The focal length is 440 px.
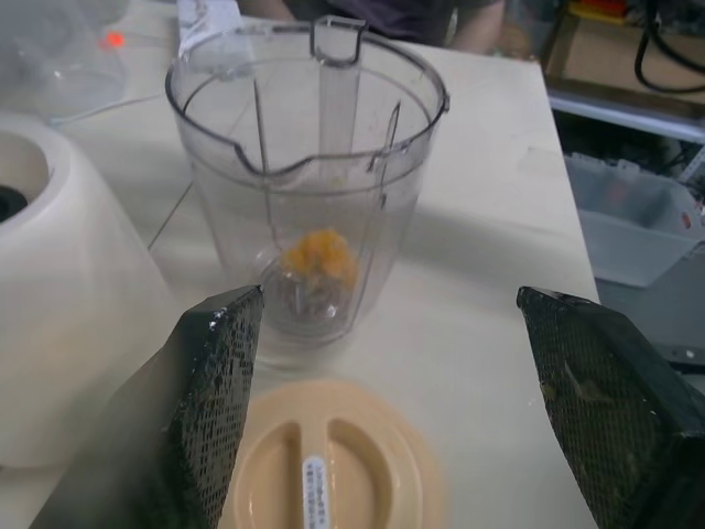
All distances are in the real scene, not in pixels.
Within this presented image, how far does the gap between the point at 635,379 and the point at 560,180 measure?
46.5 cm

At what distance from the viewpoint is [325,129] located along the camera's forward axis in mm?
265

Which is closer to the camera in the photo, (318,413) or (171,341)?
(171,341)

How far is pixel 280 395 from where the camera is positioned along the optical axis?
248 millimetres

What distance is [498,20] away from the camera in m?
0.881

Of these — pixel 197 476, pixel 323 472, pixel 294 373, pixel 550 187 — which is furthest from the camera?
pixel 550 187

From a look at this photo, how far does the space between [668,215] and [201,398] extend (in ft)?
4.240

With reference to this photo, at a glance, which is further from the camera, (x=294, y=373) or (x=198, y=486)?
(x=294, y=373)

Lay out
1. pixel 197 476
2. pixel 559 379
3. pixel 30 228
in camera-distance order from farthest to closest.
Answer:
pixel 30 228 > pixel 559 379 > pixel 197 476

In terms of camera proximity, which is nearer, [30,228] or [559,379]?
[559,379]

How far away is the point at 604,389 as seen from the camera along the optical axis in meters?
0.068

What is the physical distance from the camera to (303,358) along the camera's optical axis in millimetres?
299

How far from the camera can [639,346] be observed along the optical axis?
0.219 feet

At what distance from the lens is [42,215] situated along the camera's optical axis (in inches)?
6.74

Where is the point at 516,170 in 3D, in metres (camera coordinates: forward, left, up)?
(0.475, -0.179, 0.104)

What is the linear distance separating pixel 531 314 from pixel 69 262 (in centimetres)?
18.3

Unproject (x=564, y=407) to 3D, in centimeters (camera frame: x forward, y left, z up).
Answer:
(8.0, -3.9, -2.7)

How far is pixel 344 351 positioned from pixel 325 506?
0.115m

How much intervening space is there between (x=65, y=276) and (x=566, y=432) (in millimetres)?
195

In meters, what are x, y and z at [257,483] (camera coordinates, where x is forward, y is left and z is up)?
(0.228, 0.051, -0.116)

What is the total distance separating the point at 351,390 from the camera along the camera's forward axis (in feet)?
0.812

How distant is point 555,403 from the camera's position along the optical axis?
84mm

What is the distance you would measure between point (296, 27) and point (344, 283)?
0.141 meters
